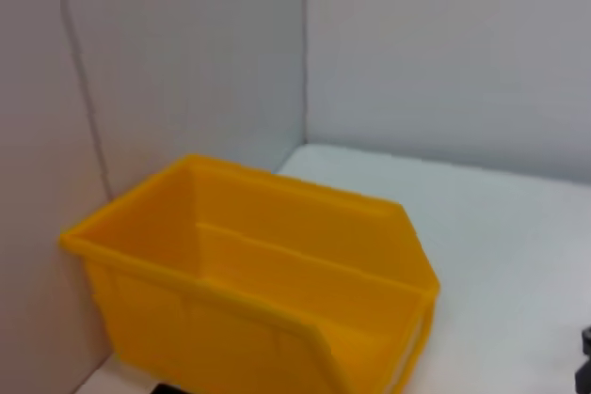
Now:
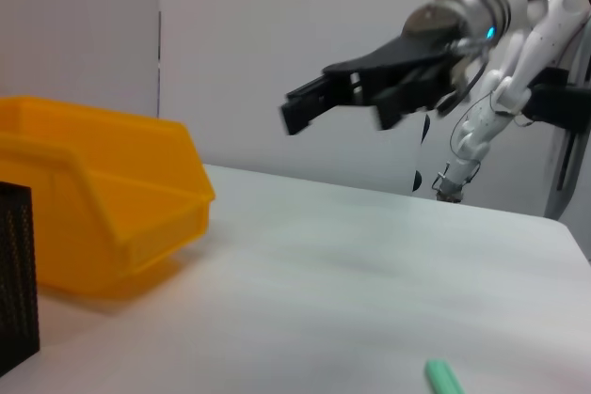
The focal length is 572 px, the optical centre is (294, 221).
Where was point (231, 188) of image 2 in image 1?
[411, 198]
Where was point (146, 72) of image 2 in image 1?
[297, 51]
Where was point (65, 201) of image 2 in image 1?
[295, 367]
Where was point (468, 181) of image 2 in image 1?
out of view
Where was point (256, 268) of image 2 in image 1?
[493, 369]
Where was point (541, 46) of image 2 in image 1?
out of view
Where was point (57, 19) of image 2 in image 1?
[214, 35]
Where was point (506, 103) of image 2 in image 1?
out of view
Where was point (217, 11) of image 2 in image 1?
out of view
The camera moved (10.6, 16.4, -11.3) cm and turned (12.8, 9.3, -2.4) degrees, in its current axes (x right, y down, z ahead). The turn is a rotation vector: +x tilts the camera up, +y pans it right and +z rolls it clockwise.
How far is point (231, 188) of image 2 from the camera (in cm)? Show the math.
In image 1: (411, 198)
Lens distortion: small
Corrected for the turn = (411, 198) rotated by (-12.8, -9.3, 2.4) degrees = (316, 329)
Parallax in y = 329 − 188 = 141 px
Pixels from centre = 329 − 221 = 108 px
Depth = (focal length × move down − pixels from centre × move ahead) / parallax = (572 × 16.4 − 108 × (-11.3)) / 141 = (9380.8 − (-1220.4)) / 141 = 10601.2 / 141 = 75.2 cm
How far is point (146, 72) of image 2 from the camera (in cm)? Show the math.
In image 1: (297, 51)
Lens distortion: small
Corrected for the turn = (297, 51) rotated by (-12.8, -9.3, 2.4) degrees = (209, 181)
Parallax in y = 181 − 72 = 109 px
Pixels from centre = 181 − 221 = -40 px
Depth = (focal length × move down − pixels from centre × move ahead) / parallax = (572 × 16.4 − (-40) × (-11.3)) / 109 = (9380.8 − 452) / 109 = 8928.8 / 109 = 81.9 cm
